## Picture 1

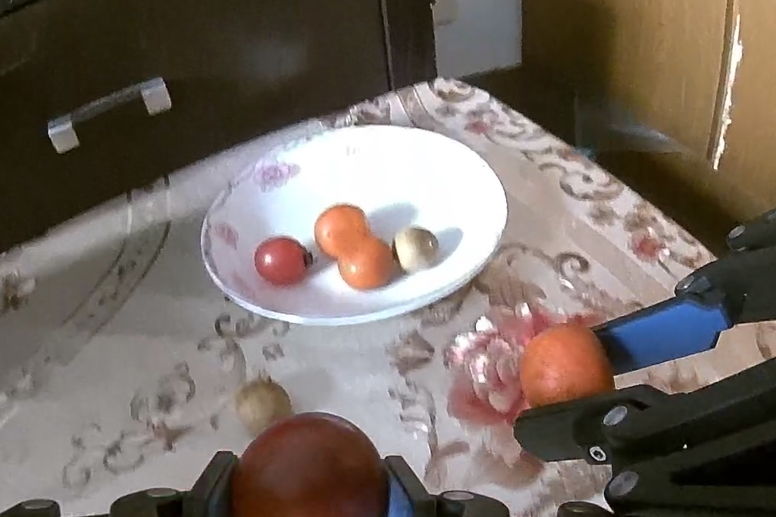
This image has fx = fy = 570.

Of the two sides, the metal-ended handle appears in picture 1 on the left.
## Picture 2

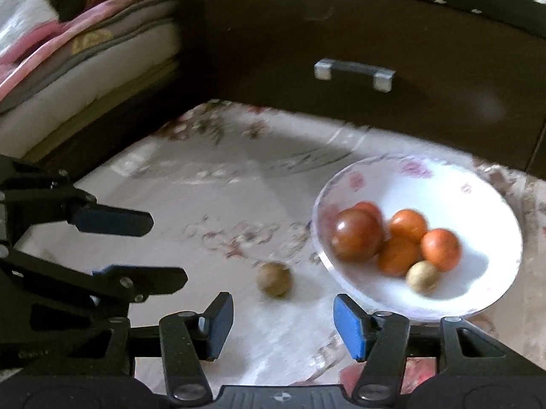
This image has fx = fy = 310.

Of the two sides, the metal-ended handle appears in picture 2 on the right.
